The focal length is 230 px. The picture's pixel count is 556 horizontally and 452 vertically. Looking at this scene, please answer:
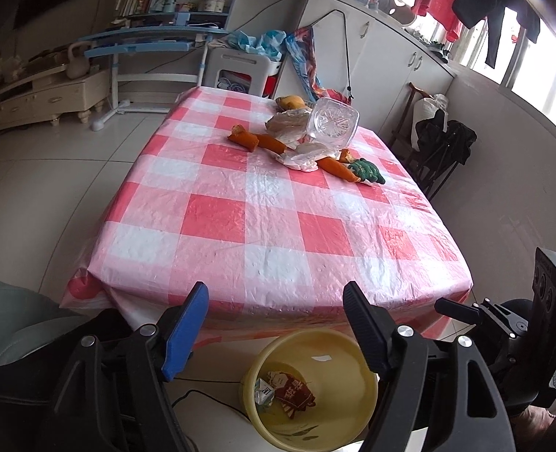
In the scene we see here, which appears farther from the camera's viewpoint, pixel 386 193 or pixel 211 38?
pixel 211 38

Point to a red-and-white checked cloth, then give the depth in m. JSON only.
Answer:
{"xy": [217, 216], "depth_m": 0.202}

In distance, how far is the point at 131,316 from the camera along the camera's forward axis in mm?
162

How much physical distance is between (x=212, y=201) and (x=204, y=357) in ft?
1.424

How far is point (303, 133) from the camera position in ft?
1.049

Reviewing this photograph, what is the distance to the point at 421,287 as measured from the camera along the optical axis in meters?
0.217

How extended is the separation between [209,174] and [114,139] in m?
1.082

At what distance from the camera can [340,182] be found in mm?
314

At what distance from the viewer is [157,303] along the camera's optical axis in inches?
5.65

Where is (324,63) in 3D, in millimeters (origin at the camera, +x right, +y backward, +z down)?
(265, -1018, -918)

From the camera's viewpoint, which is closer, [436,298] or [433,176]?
[436,298]

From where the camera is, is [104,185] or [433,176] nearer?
[104,185]

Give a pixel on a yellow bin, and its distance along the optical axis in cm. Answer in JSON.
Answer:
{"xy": [344, 370], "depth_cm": 35.2}

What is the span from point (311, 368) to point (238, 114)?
0.547 metres

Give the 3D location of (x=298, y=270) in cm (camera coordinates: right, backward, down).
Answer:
(1.7, -18.8, 3.7)

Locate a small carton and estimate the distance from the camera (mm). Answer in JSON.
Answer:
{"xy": [264, 391], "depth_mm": 337}

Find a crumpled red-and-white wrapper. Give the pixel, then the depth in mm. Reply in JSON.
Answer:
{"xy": [294, 390], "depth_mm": 423}

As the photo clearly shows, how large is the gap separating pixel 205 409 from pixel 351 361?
13.65 inches

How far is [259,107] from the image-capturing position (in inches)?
16.89

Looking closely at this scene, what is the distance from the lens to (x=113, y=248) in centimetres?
14.2

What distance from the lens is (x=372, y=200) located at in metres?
0.311

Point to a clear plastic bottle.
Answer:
(333, 124)

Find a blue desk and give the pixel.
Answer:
(147, 43)
